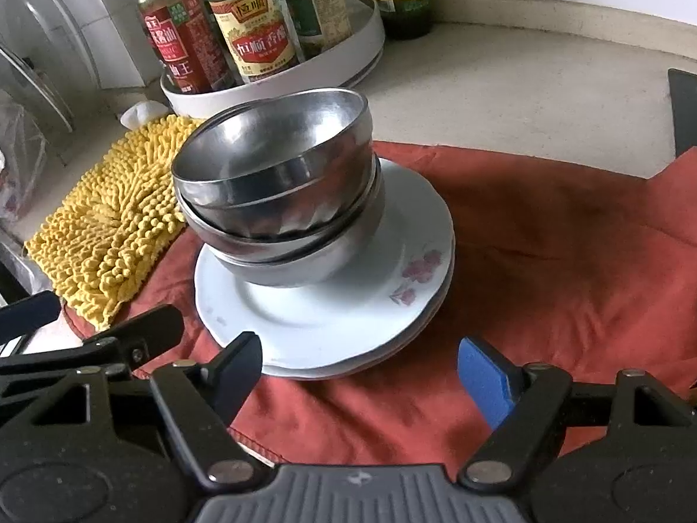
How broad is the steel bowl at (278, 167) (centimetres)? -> 9.8 centimetres
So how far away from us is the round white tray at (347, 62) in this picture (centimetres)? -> 44.8 centimetres
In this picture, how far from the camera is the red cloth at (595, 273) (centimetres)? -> 25.0 centimetres
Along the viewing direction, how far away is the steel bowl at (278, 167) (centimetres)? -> 19.1 centimetres
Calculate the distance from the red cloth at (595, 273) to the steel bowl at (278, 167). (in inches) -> 8.0 inches
